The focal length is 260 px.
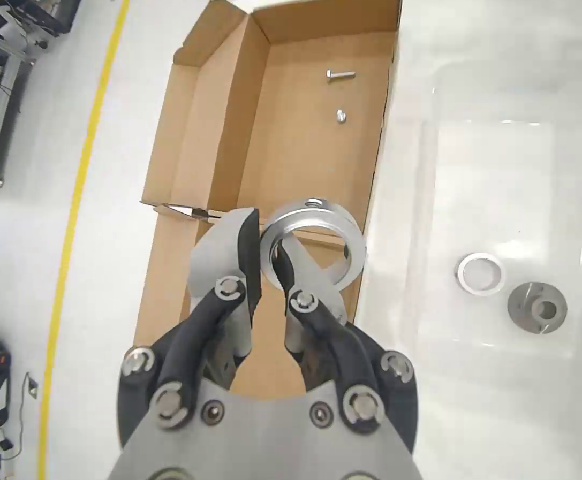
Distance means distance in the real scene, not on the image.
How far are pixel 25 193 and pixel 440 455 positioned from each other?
271.2cm

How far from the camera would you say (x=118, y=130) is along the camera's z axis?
1471mm

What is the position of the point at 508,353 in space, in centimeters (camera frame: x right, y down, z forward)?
(24.6, 12.8, 29.6)

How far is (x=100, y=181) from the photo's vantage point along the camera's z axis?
1.48 metres

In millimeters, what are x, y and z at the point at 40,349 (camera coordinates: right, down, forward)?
(-1695, 752, 1511)

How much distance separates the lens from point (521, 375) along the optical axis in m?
0.29

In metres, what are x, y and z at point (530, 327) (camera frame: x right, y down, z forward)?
(0.258, 0.094, 0.282)

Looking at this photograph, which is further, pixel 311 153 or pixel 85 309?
pixel 85 309

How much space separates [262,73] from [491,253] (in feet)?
1.37

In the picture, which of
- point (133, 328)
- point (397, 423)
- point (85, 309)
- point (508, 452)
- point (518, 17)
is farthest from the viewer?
point (85, 309)

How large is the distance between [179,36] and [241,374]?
1848 mm

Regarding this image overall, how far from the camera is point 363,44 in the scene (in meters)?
0.37

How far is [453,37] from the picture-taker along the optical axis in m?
0.34

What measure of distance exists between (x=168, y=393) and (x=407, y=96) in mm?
417

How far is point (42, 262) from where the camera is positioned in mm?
1576

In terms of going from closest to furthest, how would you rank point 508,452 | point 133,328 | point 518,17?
point 508,452 < point 518,17 < point 133,328

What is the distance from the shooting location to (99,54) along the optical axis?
1.61m

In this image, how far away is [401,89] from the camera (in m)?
0.35

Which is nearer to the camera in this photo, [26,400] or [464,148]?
[464,148]

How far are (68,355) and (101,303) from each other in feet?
1.48

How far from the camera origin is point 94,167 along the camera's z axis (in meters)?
1.50

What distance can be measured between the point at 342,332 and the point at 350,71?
0.40m
